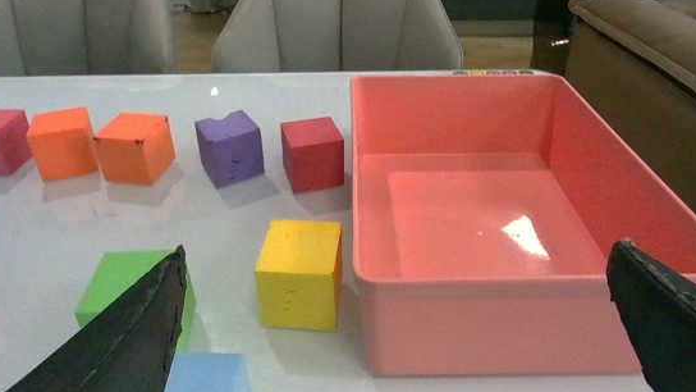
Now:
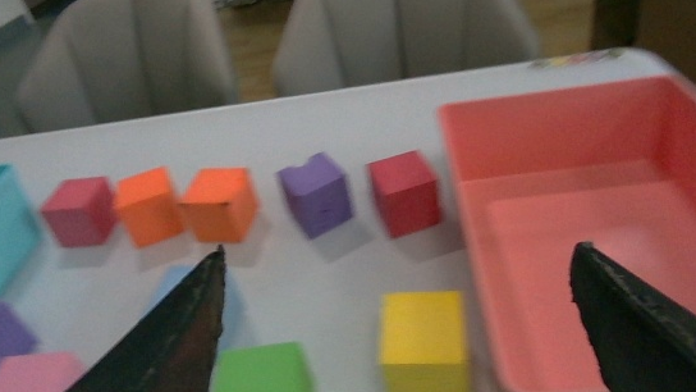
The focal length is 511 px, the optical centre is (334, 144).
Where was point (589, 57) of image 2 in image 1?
[502, 72]
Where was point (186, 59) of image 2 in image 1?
[129, 30]
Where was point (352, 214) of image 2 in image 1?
[262, 170]
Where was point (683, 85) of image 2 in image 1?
[568, 84]
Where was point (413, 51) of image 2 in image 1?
[351, 52]
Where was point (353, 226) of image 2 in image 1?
[261, 181]
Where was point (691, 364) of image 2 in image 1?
on the gripper
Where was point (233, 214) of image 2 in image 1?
[146, 154]
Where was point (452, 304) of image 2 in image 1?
[331, 231]
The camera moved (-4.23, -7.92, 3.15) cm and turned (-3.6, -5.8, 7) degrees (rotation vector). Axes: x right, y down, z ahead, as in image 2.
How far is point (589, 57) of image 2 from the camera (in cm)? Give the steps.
Match in image 1: (502, 72)
Lens distortion: small
Without the rotation = (502, 72) rotated by (3.6, 5.8, -7) degrees = (551, 11)
Shift in y = 11 - 57 = -46 px
Pixels from centre = 11 - 144 = -133 px
Depth = (focal length × move down - pixels from centre × move ahead) / shift = (511 × (-7.92) - (-133) × 3.15) / (-46) = (-4047.12 - (-418.95)) / (-46) = -3628.17 / (-46) = 78.9 cm
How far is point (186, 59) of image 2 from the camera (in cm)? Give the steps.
Match in image 1: (129, 30)
Lens distortion: small
Without the rotation = (129, 30) rotated by (3.6, 5.8, -7) degrees = (171, 23)
Shift in y = 23 - 59 = -36 px
Pixels from centre = 23 - 144 = -121 px
Depth = (focal length × move down - pixels from centre × move ahead) / shift = (511 × (-7.92) - (-121) × 3.15) / (-36) = (-4047.12 - (-381.15)) / (-36) = -3665.97 / (-36) = 101.8 cm
